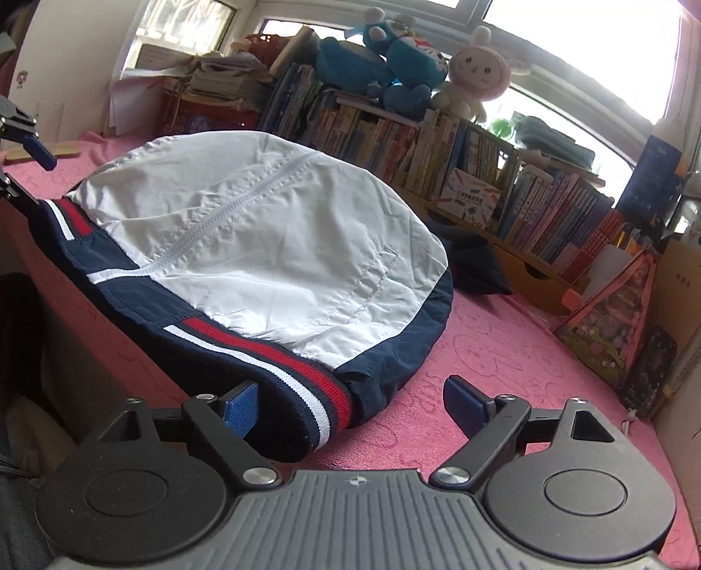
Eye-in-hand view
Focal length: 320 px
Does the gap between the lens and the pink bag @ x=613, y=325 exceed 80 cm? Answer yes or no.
no
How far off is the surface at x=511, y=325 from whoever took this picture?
48 cm or so.
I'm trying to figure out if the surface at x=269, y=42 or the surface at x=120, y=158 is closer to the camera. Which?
The surface at x=120, y=158 is closer to the camera.
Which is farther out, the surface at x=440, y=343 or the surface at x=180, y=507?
Farther: the surface at x=440, y=343
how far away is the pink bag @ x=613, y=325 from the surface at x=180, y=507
approx 64 cm
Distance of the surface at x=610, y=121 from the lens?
Somewhere near 59 cm.
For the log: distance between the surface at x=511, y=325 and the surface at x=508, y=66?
My estimate is 62 cm.
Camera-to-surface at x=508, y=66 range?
Its depth is about 58 cm.
